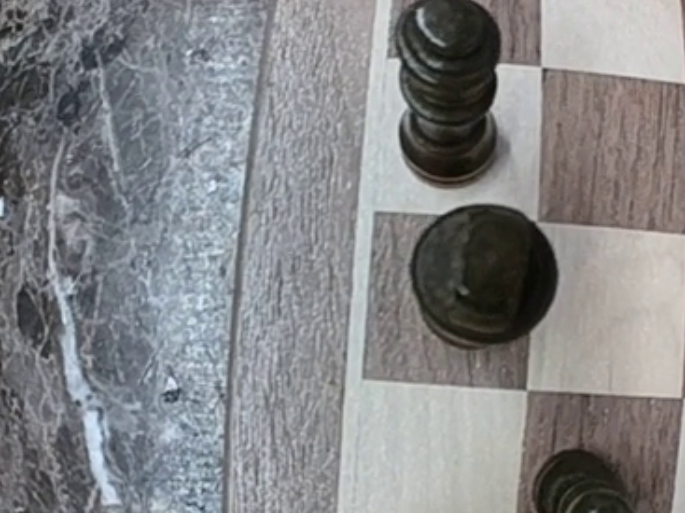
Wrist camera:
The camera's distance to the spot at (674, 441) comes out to 4.0 in.
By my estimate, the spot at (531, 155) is 4.5 in from the camera.
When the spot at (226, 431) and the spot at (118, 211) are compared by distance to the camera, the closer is the spot at (226, 431).
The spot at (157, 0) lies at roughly 6.3 in from the camera.
